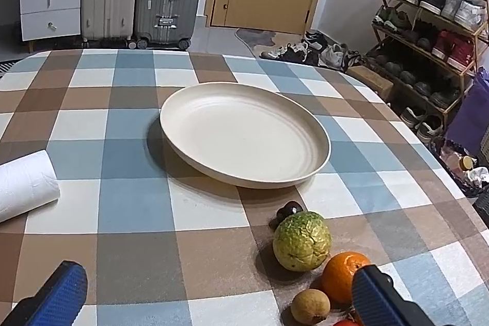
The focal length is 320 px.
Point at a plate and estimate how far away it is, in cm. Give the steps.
Location: (239, 134)
Edges: (160, 119), (329, 153)
Apparent span = sqrt((329 - 160)^2 + (153 - 119)^2) = 172 px
Actual span ≈ 22.0 cm
Depth = focal length * actual span / apparent span = 320 * 22.0 / 172 = 40.9 cm
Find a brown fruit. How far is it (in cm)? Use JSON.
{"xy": [311, 304], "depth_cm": 23.1}
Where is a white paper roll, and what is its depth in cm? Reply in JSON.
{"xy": [15, 187], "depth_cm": 24.3}
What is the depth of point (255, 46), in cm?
219.5
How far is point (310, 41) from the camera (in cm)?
234.0
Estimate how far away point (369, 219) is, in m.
0.35
